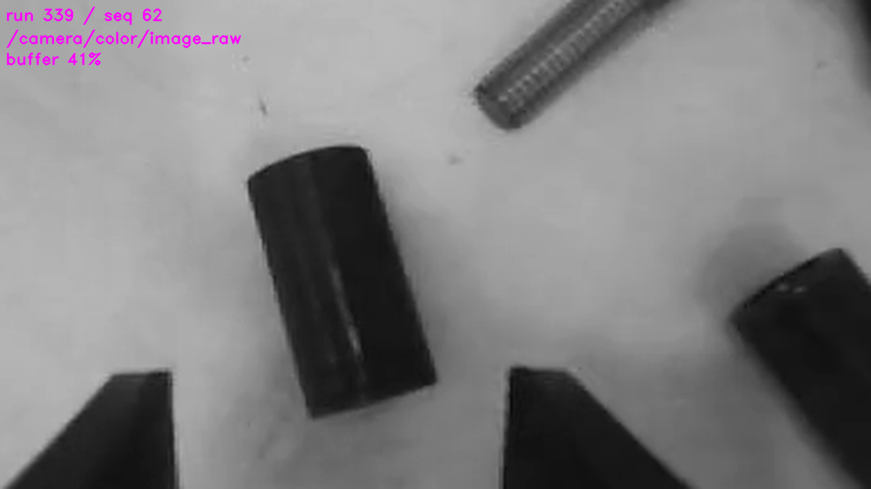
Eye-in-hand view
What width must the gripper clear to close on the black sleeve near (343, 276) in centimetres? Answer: 1.8
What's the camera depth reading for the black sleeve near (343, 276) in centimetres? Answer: 15.5
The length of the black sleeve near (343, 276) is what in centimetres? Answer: 3.6
